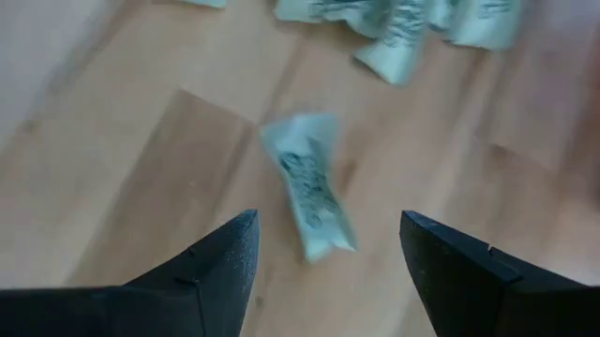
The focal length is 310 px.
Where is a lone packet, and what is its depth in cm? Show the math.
Location: (309, 196)
Opposite edges: (294, 115), (331, 251)
Size in the image = √((331 - 294)² + (251 - 115)²) = 141 px
Physical size ≈ 6.2 cm
Distance from the camera = focal length × physical size / size in the image = 310 × 6.2 / 141 = 13.6 cm
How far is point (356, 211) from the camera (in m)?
0.134
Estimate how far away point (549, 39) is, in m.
0.156
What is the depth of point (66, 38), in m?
0.135
